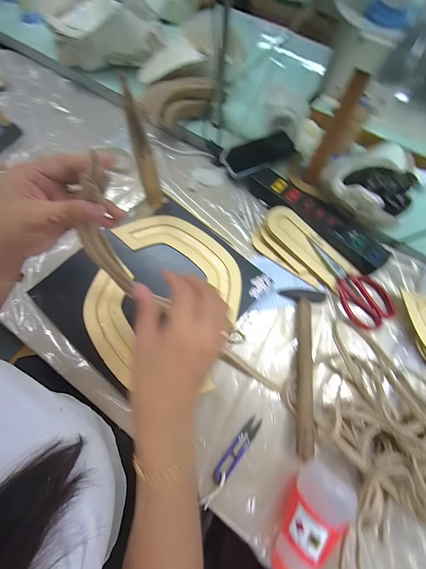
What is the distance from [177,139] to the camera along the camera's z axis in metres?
0.556

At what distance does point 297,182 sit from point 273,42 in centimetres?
50.1

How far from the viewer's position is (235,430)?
354 millimetres

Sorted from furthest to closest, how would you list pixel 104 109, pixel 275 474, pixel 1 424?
pixel 104 109
pixel 275 474
pixel 1 424

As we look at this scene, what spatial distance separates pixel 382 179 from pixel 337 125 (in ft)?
0.375

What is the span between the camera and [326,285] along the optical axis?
1.405 feet

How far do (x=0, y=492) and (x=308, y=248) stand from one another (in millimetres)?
480

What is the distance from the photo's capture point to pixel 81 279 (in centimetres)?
42.4

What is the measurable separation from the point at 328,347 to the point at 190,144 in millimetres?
528

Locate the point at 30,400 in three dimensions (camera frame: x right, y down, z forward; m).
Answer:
(-0.175, 0.111, 0.224)

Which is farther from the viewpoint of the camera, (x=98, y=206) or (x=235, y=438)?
(x=235, y=438)

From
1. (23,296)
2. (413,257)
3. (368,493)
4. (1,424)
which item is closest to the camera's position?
(1,424)

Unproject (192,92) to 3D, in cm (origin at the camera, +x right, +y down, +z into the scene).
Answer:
(-4.4, -41.6, 50.7)

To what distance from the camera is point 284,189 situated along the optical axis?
0.477 metres

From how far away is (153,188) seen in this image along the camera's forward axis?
17.54 inches

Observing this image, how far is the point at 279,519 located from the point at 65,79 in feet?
3.370

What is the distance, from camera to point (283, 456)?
339mm

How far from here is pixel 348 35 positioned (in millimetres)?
474

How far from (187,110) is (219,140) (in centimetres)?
9.6

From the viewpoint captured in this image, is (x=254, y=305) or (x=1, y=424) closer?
(x=1, y=424)

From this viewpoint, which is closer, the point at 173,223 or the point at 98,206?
the point at 98,206

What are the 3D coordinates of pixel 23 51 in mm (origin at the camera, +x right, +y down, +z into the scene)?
(-521, -641, 643)

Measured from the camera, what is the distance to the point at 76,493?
176 mm
